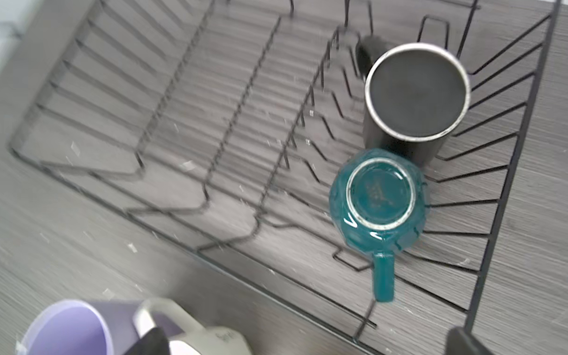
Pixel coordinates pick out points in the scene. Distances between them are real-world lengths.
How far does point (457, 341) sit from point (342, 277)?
26.1 cm

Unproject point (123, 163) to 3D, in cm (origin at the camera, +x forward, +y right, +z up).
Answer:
(45.1, -21.5, 2.0)

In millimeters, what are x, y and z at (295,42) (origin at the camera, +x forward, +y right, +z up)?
(424, 17, 172)

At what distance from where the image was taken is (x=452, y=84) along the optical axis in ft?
0.767

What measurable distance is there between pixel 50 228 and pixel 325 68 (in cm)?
41.9

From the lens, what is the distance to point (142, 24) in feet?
1.655

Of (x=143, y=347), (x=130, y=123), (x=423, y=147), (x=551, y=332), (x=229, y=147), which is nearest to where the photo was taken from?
(x=143, y=347)

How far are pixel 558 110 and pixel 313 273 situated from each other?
0.318 m

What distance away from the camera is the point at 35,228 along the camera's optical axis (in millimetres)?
468

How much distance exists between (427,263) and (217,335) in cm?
21.9

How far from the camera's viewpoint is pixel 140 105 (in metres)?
0.465

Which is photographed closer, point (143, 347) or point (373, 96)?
point (143, 347)

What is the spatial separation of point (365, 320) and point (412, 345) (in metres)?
0.064

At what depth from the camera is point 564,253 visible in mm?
289

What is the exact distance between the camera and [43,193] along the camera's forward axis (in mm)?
477

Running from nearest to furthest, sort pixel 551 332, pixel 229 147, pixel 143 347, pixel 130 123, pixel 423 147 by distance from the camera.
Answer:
pixel 143 347, pixel 423 147, pixel 551 332, pixel 229 147, pixel 130 123

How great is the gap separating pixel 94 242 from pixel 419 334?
1.327 ft

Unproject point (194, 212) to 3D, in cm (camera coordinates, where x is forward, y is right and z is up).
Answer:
(40.6, -10.8, -3.9)

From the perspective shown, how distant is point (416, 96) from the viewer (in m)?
0.241

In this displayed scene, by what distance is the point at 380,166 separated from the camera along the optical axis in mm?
217

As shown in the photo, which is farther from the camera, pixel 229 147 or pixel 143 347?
pixel 229 147

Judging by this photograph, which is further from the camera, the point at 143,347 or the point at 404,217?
the point at 404,217

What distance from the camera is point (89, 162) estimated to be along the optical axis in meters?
0.467
